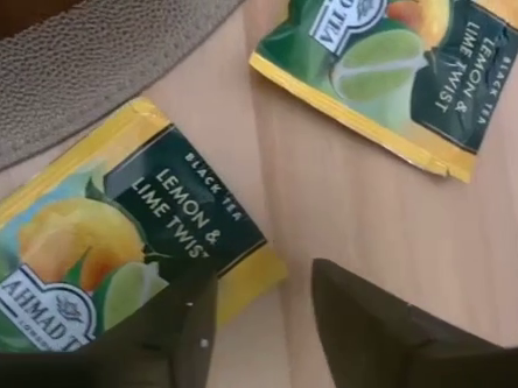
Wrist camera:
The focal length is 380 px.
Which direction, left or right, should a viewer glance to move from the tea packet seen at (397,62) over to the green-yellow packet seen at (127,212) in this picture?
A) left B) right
A
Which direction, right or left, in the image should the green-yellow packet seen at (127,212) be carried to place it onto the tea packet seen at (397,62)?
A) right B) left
A
